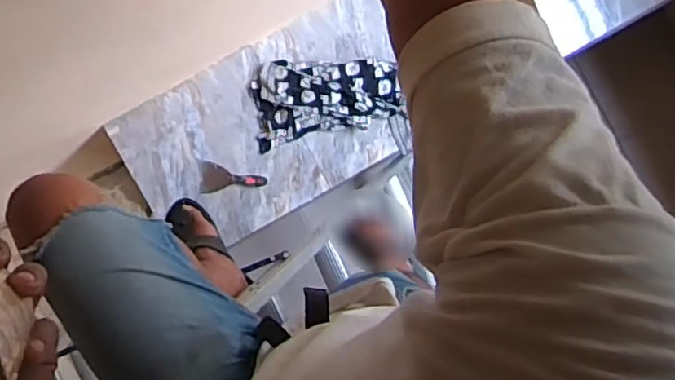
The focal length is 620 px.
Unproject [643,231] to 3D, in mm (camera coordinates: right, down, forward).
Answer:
(120, 16, 243)

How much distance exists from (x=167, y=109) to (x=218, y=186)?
26.1 centimetres

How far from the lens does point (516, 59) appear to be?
11.78 inches

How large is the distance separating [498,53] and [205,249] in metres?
0.813

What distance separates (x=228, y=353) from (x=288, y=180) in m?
1.156

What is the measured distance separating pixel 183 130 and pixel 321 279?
754 millimetres

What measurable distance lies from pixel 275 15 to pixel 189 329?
1236 millimetres

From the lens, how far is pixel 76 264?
2.061 feet

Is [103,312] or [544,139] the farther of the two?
[103,312]

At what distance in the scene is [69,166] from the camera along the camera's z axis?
90.44 inches

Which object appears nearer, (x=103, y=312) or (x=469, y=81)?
(x=469, y=81)

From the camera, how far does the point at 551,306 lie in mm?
233

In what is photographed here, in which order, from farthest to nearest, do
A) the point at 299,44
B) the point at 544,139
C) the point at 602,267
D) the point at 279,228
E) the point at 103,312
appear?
1. the point at 279,228
2. the point at 299,44
3. the point at 103,312
4. the point at 544,139
5. the point at 602,267

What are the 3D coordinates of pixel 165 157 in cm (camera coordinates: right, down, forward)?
(-49.2, -9.2, 177.0)

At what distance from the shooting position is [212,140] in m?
1.777

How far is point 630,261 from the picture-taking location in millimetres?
232

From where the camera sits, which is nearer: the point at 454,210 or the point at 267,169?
the point at 454,210

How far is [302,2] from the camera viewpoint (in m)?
1.690

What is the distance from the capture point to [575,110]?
28.1cm

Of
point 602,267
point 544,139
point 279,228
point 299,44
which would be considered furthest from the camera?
point 279,228

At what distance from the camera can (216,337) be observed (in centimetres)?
65.0

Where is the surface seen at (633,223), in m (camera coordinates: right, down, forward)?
(0.116, 0.013, 0.244)

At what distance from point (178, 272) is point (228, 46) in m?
1.169
